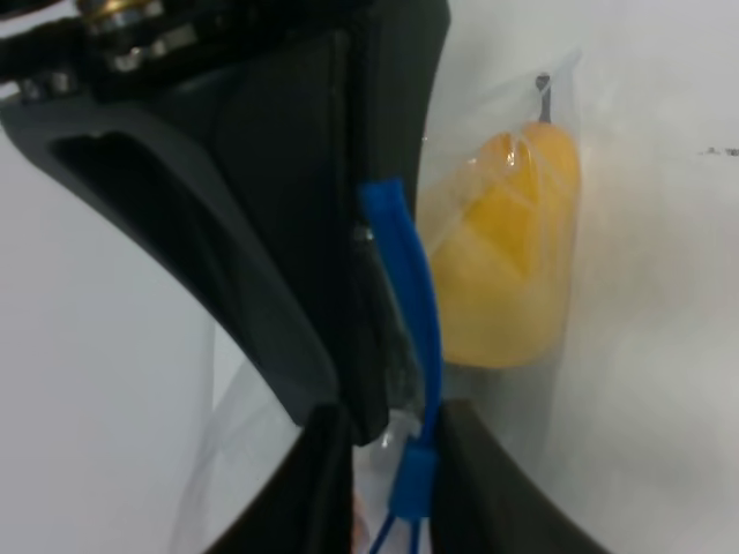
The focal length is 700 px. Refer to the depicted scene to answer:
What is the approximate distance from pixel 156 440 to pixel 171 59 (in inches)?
17.07

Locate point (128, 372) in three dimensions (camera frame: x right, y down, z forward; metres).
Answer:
(-0.157, 0.065, 0.462)

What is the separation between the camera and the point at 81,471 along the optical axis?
0.434 metres

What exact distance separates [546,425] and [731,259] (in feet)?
0.274

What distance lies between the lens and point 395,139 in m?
0.090

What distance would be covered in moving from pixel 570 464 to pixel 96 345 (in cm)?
32.2

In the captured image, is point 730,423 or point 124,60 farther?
point 730,423

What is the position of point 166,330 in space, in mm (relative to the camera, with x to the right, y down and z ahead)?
(-138, 40, 482)

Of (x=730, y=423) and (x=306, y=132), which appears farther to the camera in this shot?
(x=730, y=423)

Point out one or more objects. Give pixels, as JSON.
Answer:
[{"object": "yellow fruit", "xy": [508, 266]}, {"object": "blue zipper strip", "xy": [405, 290]}]

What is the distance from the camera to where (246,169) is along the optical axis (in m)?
0.078

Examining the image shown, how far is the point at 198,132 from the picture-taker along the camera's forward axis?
73 mm

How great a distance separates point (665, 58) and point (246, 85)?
185 mm

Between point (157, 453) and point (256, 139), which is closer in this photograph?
point (256, 139)

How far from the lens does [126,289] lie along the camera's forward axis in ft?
1.543

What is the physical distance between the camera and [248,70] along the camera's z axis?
2.84 inches

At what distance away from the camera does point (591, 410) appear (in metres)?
0.234

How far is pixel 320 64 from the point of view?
78 millimetres
